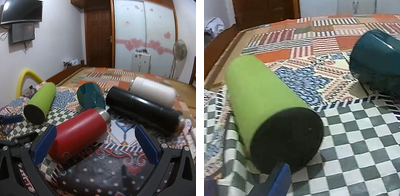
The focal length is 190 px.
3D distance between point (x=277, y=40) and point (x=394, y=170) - 96.2 centimeters
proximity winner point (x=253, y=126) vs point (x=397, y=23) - point (x=253, y=126)
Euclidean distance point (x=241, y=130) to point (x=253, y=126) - 2.5 centimeters
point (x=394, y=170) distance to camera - 14.4 centimeters
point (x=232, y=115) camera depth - 22.2 centimeters
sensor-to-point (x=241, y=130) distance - 15.4 centimeters
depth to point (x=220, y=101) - 31.6 centimeters
